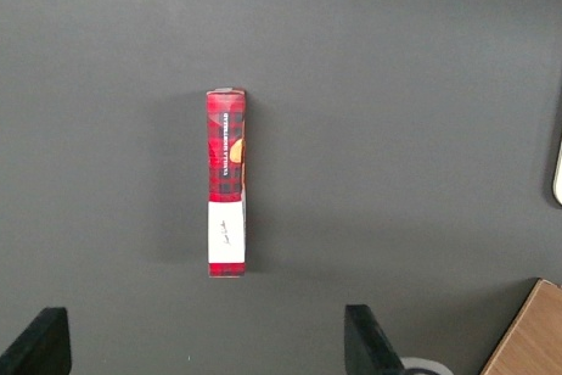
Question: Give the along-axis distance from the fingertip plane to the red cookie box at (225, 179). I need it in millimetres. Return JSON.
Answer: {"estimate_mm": 361}

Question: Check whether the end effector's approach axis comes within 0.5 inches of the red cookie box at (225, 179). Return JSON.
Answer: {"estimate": false}

